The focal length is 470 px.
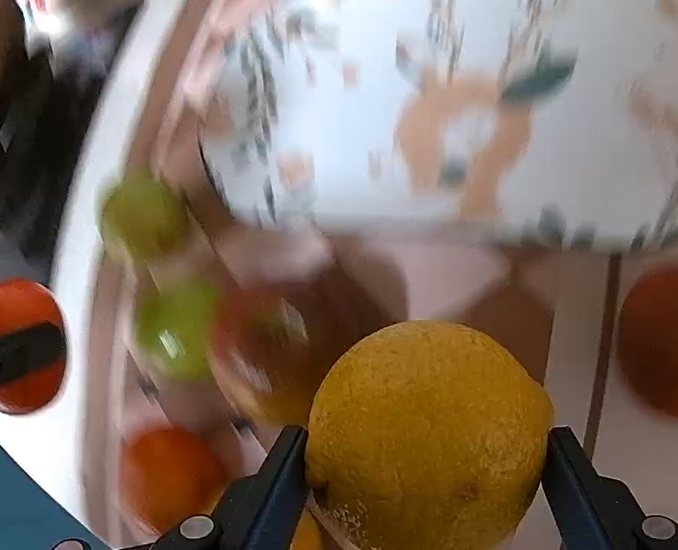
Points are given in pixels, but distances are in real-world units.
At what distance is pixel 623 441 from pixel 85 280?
35.5 centimetres

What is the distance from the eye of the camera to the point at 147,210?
9.33 inches

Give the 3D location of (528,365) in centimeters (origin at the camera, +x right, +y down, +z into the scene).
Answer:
(7.0, 3.4, 16.3)

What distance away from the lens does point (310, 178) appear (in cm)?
21.8

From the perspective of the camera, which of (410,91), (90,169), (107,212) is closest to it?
(410,91)

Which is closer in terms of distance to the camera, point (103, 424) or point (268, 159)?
point (268, 159)

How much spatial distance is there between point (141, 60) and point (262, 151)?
221 millimetres

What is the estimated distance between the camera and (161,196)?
248 millimetres

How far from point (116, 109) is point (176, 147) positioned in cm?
12.2

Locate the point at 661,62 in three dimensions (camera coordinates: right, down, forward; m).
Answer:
(0.129, -0.095, 0.147)

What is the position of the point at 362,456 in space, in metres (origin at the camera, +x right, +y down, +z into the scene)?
(0.004, 0.036, 0.089)

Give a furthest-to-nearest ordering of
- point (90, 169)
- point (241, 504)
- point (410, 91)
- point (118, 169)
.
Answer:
point (90, 169) → point (118, 169) → point (410, 91) → point (241, 504)

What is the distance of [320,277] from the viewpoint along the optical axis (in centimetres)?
21.5

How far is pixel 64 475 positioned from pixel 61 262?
174 mm

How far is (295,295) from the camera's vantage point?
0.169 metres

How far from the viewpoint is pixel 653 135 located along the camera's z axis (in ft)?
0.478

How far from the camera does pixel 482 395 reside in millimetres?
88

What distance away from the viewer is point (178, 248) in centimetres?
25.8

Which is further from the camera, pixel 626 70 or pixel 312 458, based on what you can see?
pixel 626 70

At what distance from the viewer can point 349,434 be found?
9.2 cm

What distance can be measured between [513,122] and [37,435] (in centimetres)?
43.6

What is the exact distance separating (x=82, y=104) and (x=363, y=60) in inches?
12.87
